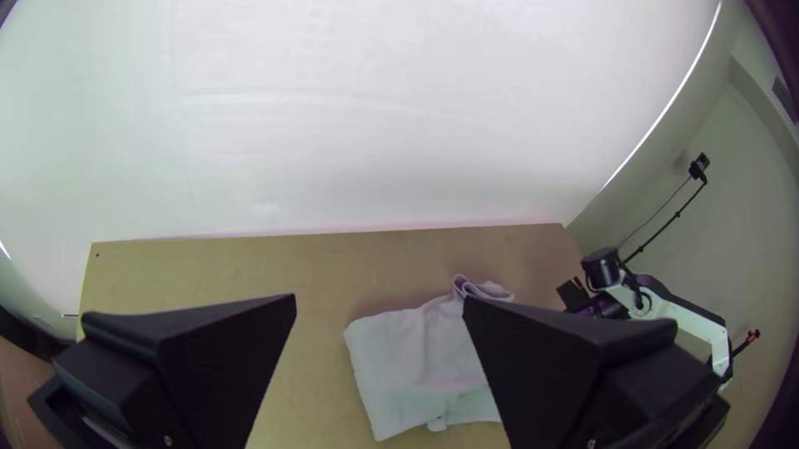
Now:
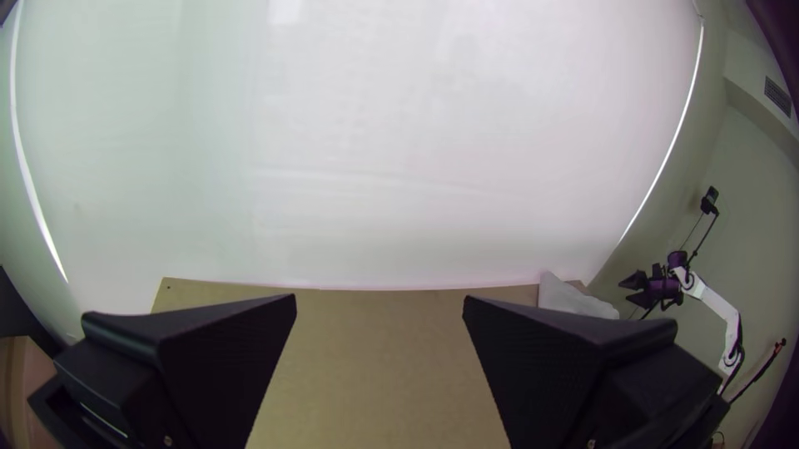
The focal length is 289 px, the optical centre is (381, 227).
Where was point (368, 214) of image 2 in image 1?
[315, 145]
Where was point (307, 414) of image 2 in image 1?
hidden
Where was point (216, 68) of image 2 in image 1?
out of view
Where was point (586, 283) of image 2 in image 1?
[565, 226]
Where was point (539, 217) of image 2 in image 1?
[526, 153]
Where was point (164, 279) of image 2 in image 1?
[93, 245]
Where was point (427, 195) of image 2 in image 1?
[392, 120]
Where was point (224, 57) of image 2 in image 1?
out of view
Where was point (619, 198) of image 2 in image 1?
[611, 143]
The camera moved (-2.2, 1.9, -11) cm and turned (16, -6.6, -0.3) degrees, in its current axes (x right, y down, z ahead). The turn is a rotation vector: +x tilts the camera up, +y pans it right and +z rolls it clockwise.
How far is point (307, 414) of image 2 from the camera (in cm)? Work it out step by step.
Same point in image 1: hidden, so can't triangulate
Depth by eye ~ 36.6 cm
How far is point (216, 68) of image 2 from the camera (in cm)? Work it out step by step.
Same point in image 1: out of view, so can't triangulate
Depth by eye ~ 30.6 cm
